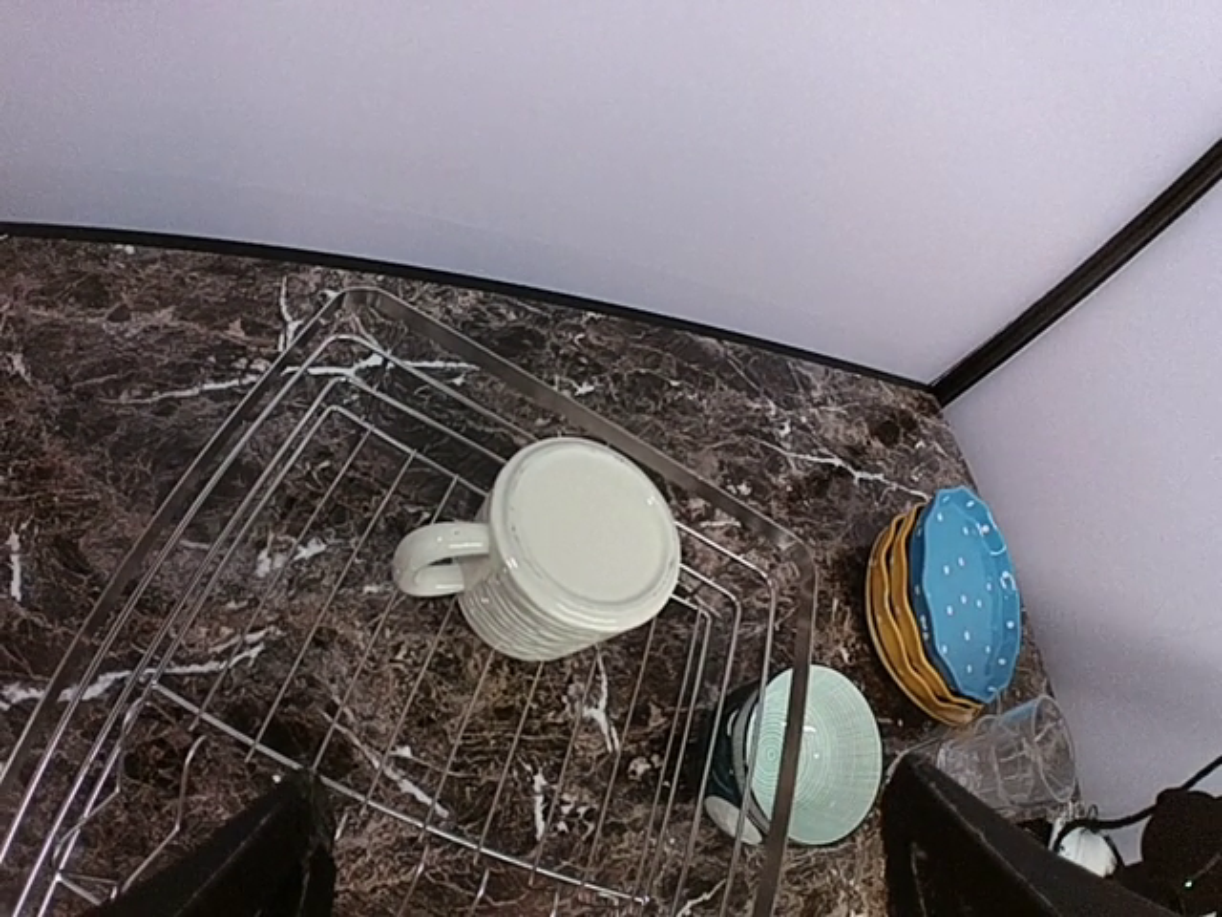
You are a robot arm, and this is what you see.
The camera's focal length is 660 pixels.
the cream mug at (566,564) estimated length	11.9 cm.
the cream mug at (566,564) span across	8.4 cm.
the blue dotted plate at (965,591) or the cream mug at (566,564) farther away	The blue dotted plate.
